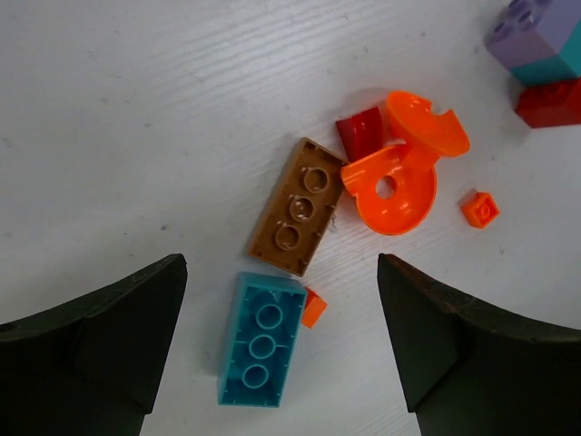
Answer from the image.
If you packed items into a bag while scanning the picture left to right, would the lilac brick located at x=531, y=31 go in after the teal block located at x=269, y=303?
Yes
If y counts upward from the bottom of the image, does min(y of the teal block located at x=269, y=303, y of the lilac brick located at x=531, y=31) equal the y of the teal block located at x=269, y=303?
Yes
If objects were handed over in order from the top of the image to the bottom, which of the teal block located at x=269, y=303 or the lilac brick located at x=531, y=31 would be handed over last?
The teal block
If the lilac brick located at x=531, y=31 were shoved sideways into the teal block located at x=269, y=303, which side of the lilac brick located at x=531, y=31 would take the hit, right or left, as the camera sees it?
Left
